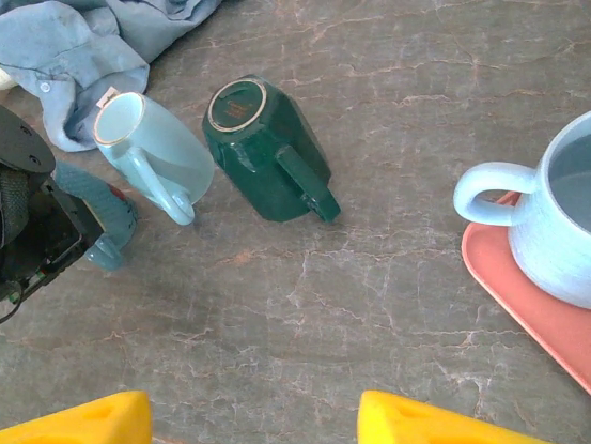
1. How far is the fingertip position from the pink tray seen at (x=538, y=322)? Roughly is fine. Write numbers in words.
ten inches
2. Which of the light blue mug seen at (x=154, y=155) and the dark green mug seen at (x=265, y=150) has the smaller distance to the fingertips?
the dark green mug
